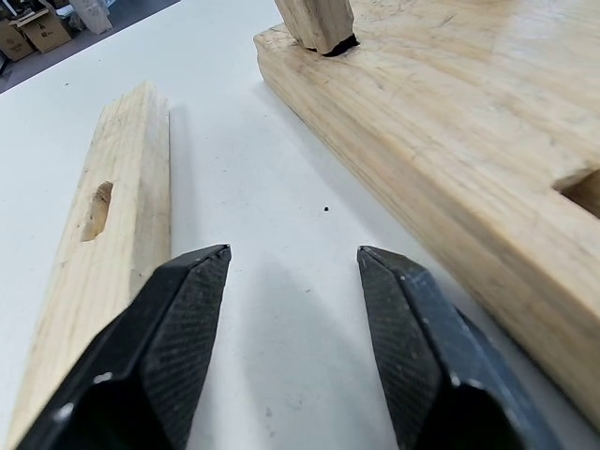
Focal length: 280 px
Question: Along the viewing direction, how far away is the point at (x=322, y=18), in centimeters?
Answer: Approximately 12 cm.

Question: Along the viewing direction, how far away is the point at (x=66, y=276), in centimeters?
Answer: Approximately 10 cm.

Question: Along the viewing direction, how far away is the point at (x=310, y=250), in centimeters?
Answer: Approximately 11 cm.

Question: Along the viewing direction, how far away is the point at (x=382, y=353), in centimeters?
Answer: Approximately 7 cm.

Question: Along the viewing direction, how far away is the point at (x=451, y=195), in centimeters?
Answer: Approximately 7 cm.

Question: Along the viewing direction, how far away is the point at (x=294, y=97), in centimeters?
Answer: Approximately 15 cm.

